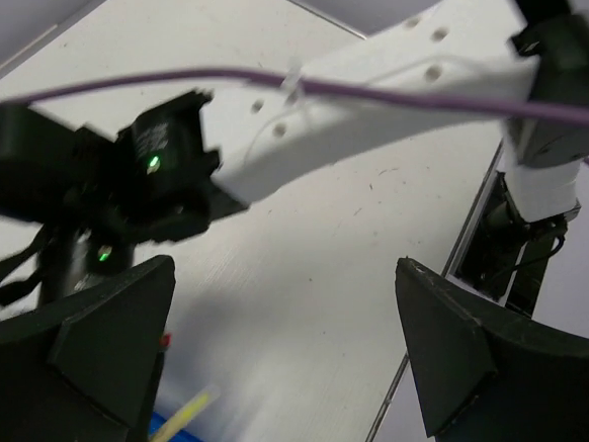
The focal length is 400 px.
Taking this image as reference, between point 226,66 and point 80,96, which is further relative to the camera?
point 226,66

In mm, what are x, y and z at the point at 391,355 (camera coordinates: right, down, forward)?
(122, 169, 497)

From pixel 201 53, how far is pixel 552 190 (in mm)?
552

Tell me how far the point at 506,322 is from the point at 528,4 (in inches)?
7.62

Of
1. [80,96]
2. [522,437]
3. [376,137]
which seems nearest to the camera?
[522,437]

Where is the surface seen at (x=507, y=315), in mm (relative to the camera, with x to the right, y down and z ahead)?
(48, 21, 89)

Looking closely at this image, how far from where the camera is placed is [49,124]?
22.6 centimetres

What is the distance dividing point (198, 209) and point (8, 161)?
0.336 feet

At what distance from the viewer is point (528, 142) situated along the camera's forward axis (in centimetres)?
23.9

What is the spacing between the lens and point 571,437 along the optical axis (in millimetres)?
57

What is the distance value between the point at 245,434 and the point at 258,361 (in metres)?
0.079

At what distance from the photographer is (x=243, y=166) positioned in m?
0.233

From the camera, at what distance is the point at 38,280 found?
26.2 cm

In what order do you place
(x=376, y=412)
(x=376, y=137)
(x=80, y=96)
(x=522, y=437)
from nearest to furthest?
(x=522, y=437)
(x=376, y=137)
(x=376, y=412)
(x=80, y=96)

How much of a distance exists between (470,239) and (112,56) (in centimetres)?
62.2

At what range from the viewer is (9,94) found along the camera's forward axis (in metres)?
0.585

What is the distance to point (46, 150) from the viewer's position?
22.0 centimetres

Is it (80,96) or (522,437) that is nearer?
(522,437)

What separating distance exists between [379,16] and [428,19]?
0.591 metres

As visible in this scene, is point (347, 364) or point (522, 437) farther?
point (347, 364)

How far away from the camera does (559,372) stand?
0.055 meters

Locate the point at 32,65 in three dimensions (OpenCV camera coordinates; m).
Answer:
(-0.405, -0.241, 0.610)

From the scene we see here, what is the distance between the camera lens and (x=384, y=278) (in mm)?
537
